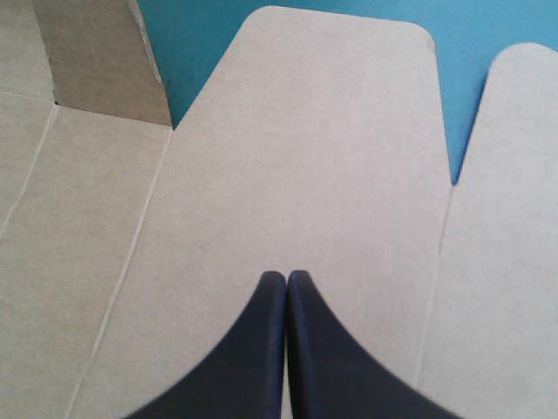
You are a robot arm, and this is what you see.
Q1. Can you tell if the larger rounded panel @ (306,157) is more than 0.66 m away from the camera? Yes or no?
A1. no

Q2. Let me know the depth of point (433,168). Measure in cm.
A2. Point (433,168) sits about 26.0 cm away.

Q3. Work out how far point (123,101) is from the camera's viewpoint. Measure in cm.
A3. It's roughly 30.4 cm from the lens.

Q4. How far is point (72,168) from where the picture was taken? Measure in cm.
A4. About 30.2 cm from the camera.

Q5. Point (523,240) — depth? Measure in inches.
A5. Approximately 9.5 in.

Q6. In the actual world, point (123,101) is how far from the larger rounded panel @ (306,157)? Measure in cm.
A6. About 13.6 cm apart.

